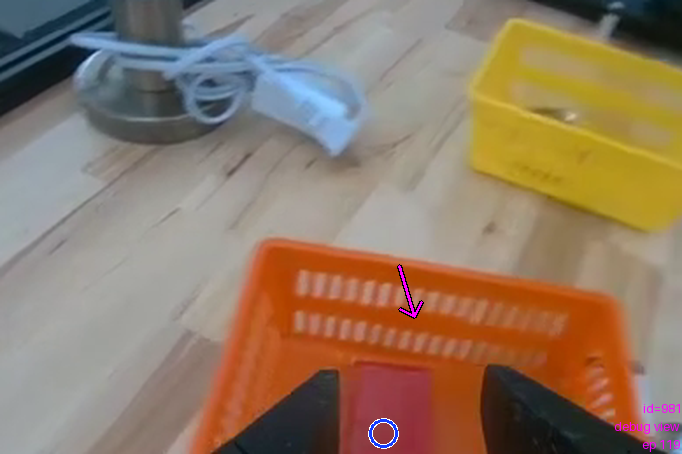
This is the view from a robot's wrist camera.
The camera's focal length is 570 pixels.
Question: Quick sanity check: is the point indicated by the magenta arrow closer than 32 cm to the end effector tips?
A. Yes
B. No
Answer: A

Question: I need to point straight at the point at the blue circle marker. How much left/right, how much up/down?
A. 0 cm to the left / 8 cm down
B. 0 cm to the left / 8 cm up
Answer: A

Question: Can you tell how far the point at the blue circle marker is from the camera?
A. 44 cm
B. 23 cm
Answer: B

